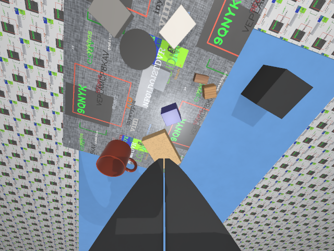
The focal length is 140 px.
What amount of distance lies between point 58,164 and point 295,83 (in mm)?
2045

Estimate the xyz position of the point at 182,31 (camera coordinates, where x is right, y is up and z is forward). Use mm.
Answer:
(33, 203, 312)

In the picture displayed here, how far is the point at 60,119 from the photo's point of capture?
1338mm

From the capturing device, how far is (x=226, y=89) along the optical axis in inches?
16.21

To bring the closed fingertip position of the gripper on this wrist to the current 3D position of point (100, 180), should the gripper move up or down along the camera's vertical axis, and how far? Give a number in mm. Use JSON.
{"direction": "down", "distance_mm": 200}

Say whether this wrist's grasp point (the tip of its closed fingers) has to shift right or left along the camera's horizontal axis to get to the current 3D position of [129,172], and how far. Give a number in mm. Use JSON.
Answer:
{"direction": "left", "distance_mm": 147}

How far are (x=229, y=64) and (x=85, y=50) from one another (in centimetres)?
37.4

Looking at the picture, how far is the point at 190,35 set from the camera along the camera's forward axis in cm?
34.8

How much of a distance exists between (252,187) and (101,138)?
63.9 cm

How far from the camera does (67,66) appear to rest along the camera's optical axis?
1.259ft

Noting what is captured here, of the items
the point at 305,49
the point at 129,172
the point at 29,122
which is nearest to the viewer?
the point at 305,49

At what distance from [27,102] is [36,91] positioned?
156 millimetres

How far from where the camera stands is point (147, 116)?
0.45 meters

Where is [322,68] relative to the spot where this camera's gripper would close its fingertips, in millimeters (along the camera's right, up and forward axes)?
(418, 178, 277)

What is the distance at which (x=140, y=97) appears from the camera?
42.3 cm

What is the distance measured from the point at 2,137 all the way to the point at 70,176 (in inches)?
29.57

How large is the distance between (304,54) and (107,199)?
2.828 ft

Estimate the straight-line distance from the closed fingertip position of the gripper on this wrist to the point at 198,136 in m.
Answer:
0.40

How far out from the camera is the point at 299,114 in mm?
447

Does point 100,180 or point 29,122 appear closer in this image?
point 100,180

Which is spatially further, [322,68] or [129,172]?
[129,172]

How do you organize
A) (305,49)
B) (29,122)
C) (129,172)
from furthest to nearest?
(29,122) > (129,172) > (305,49)

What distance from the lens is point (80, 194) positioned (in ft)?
2.11

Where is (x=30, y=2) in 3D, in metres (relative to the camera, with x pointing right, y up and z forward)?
(-0.889, 0.797, 0.935)

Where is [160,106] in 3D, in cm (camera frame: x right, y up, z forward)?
(-2.0, 5.8, 43.6)

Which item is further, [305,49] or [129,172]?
[129,172]

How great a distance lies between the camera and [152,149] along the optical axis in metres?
0.48
